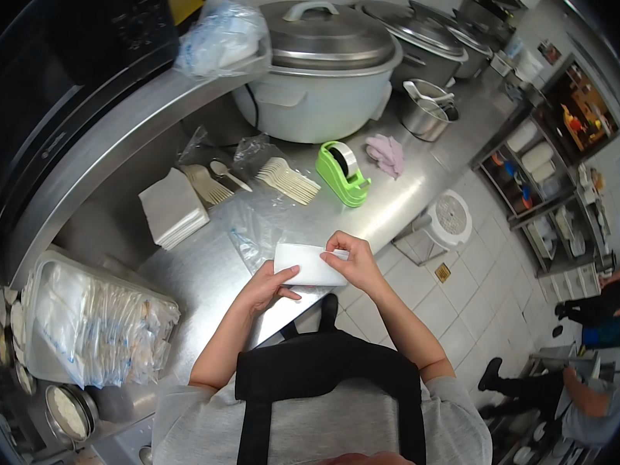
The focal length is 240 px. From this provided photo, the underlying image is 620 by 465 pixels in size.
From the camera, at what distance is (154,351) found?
14.22 inches

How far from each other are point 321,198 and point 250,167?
7.58 inches

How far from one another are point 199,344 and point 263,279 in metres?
0.257

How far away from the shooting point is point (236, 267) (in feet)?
1.661

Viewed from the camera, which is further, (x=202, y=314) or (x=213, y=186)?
(x=213, y=186)

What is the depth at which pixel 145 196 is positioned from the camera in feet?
1.585

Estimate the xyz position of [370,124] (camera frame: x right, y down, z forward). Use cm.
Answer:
(18.6, -33.0, 66.1)

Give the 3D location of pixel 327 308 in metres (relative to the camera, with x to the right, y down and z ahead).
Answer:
(0.092, 0.403, 1.217)

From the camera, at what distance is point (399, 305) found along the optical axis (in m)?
0.359

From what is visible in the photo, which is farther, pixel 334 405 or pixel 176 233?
pixel 176 233

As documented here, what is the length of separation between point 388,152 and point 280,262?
42.0 cm

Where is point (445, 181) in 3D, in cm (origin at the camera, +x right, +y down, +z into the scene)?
(101.5, -39.3, 155.2)

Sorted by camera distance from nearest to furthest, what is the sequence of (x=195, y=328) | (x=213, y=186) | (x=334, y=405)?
(x=334, y=405)
(x=195, y=328)
(x=213, y=186)

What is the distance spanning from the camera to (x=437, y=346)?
33.6 cm

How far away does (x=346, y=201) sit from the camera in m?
0.572

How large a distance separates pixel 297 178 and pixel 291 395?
0.468 m

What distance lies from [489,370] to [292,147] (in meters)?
1.938

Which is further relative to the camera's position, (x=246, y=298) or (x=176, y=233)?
(x=176, y=233)

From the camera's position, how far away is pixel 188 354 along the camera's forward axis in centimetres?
44.2

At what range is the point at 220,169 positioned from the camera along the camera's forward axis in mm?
561

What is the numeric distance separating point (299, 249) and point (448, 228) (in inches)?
36.39

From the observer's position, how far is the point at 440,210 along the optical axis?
103.8 cm

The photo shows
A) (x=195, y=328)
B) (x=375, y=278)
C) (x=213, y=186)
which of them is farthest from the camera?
(x=213, y=186)
